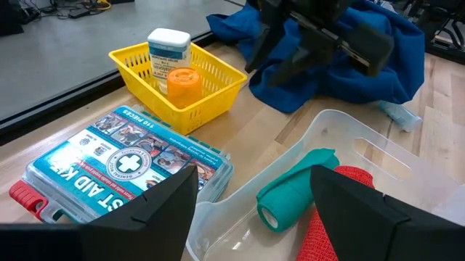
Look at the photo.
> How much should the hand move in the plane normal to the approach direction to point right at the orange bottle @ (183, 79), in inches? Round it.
left by 3 and up by 1
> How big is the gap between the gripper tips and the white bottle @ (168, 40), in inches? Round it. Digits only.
9
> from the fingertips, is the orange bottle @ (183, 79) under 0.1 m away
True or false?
False.
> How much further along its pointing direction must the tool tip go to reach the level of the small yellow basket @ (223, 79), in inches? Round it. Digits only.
9
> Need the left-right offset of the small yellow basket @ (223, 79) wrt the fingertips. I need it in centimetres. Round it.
left by 3
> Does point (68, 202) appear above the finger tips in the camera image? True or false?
False.
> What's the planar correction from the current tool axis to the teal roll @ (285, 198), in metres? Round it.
right by 0.03 and down by 0.07
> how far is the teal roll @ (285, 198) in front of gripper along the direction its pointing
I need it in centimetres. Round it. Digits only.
7
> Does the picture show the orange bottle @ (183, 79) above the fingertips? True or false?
True.
